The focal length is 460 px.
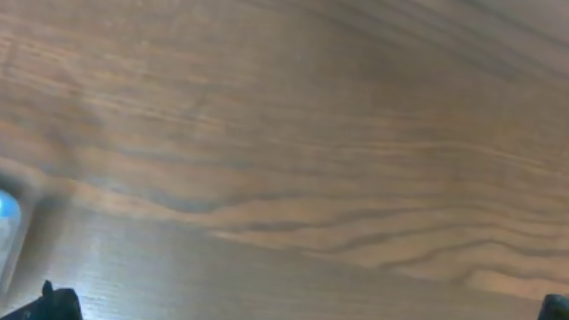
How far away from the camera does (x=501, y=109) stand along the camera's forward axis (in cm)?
40.9

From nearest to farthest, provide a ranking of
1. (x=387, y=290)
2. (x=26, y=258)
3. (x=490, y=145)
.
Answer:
(x=26, y=258), (x=387, y=290), (x=490, y=145)

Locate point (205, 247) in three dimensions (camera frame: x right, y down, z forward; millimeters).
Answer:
(-60, 67, 357)

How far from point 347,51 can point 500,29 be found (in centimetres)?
15.3

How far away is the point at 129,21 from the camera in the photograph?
363 mm

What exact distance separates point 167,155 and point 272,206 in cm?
9.0

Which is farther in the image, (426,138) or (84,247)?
(426,138)

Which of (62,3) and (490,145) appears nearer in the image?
(62,3)

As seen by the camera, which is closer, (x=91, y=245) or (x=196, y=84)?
(x=91, y=245)

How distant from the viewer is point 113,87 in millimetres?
356

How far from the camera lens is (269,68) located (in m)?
0.378

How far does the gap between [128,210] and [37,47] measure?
0.139 meters

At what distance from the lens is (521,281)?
15.65 inches

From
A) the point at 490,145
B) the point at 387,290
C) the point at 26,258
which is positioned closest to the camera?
the point at 26,258

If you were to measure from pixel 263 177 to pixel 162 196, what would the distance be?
0.260 feet

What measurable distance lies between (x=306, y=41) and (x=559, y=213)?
0.918 feet

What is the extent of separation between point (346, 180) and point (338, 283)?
0.084 meters

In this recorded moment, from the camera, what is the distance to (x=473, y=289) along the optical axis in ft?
1.276

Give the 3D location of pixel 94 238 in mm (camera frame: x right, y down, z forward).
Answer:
(-140, 58, 345)

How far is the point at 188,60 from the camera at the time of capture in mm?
367

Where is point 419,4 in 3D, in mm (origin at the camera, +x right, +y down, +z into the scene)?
(122, -139, 405)

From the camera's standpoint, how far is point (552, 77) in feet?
1.383

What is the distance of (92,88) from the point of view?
0.354 meters
